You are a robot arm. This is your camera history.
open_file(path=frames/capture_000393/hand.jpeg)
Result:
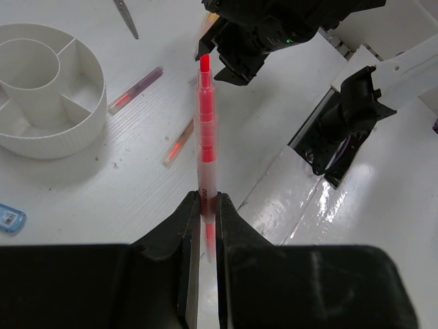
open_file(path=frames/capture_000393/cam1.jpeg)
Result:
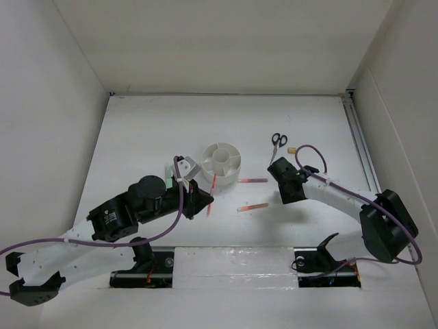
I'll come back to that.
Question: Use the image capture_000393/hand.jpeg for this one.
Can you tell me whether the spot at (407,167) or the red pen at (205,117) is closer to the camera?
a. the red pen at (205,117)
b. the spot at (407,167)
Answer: a. the red pen at (205,117)

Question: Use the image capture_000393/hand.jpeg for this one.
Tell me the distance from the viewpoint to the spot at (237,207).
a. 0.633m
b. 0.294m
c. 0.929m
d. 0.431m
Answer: d. 0.431m

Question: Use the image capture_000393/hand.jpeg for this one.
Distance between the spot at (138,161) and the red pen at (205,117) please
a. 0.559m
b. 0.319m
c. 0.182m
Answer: b. 0.319m

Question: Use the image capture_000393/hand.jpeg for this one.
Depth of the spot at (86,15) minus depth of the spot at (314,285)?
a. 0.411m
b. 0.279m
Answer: a. 0.411m

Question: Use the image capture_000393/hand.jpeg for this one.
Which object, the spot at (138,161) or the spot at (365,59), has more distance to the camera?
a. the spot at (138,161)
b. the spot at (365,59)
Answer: b. the spot at (365,59)

